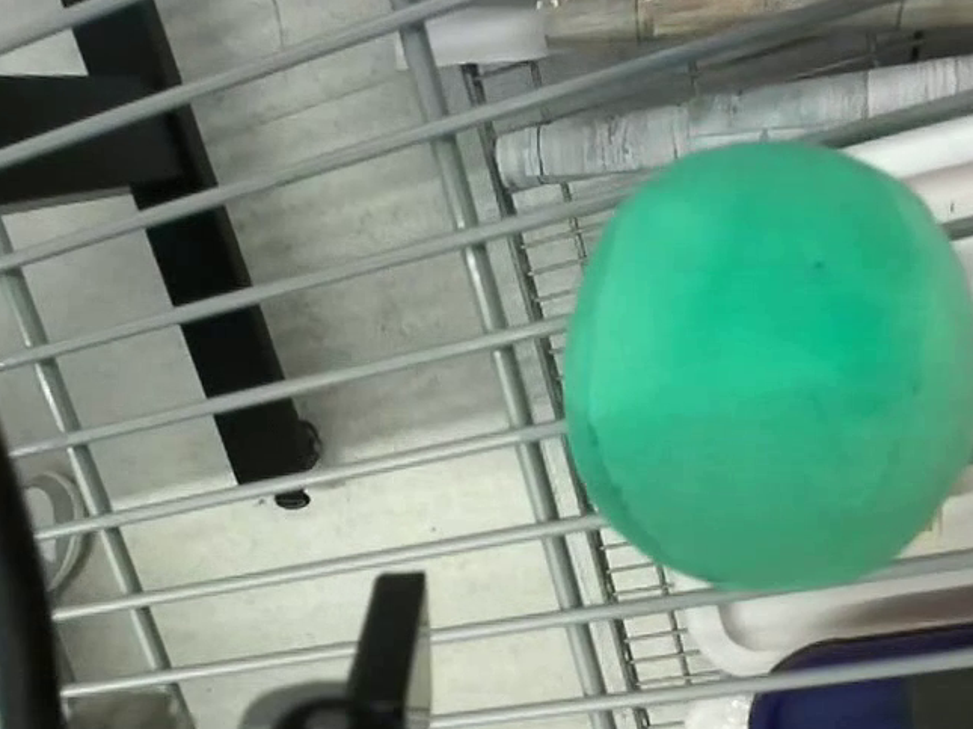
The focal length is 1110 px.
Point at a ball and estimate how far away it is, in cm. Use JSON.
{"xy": [777, 367], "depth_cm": 15.4}
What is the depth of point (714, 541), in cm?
16.7
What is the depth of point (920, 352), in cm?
15.5
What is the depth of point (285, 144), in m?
0.953
